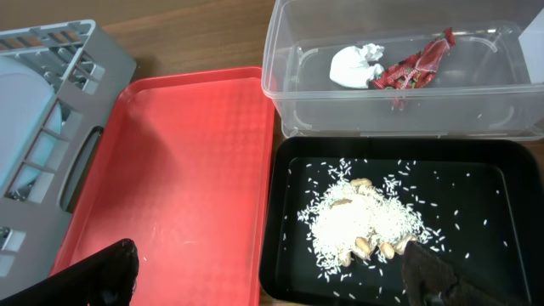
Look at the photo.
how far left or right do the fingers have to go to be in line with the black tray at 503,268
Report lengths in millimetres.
Right: 233 millimetres.

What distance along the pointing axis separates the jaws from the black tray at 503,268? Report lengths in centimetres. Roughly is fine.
13 centimetres.

